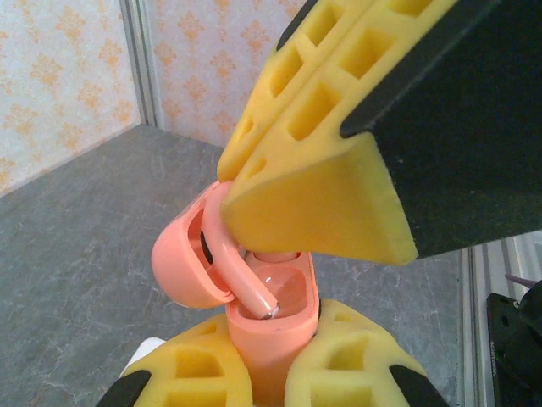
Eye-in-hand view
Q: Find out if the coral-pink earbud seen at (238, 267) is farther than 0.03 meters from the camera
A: yep
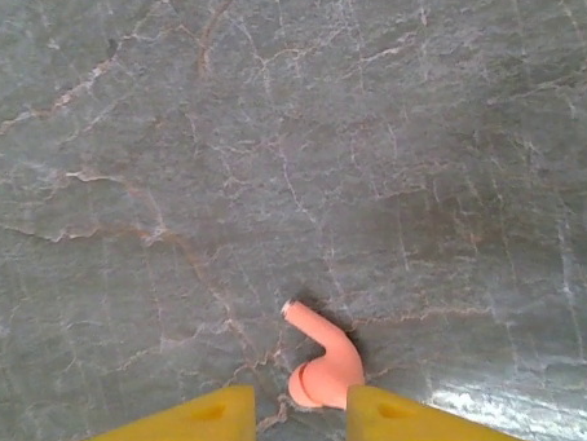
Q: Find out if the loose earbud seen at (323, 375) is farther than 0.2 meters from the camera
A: nope
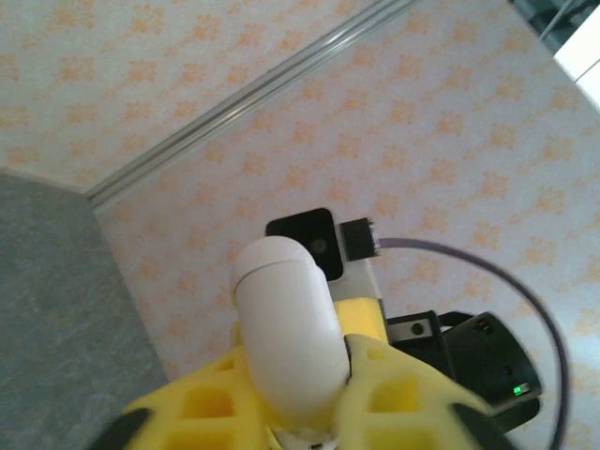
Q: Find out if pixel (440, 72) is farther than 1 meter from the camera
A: nope
